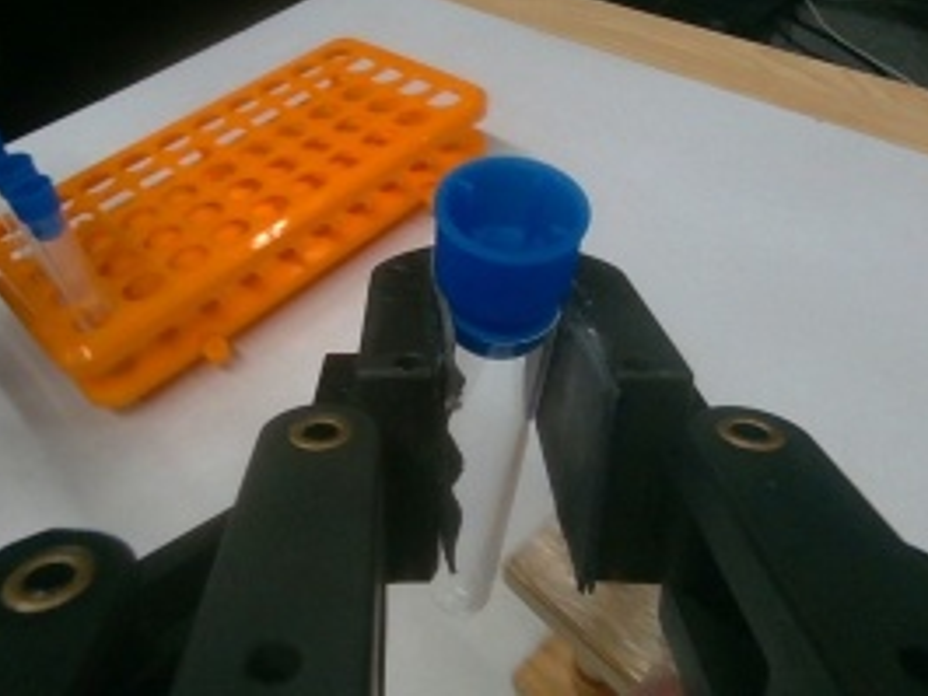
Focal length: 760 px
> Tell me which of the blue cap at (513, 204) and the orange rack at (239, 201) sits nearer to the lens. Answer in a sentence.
Weighing the blue cap at (513, 204) against the orange rack at (239, 201) for camera distance, the nearer is the blue cap.
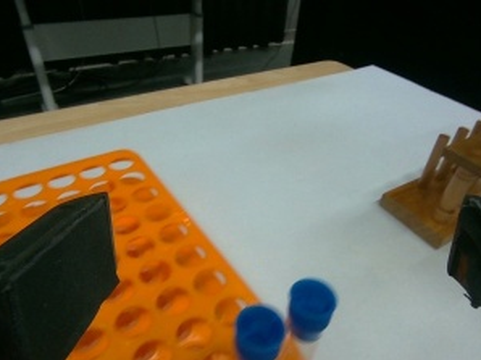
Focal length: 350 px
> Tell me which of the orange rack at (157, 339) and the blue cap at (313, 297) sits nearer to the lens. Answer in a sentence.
Weighing the orange rack at (157, 339) against the blue cap at (313, 297) for camera distance, the nearer is the blue cap.
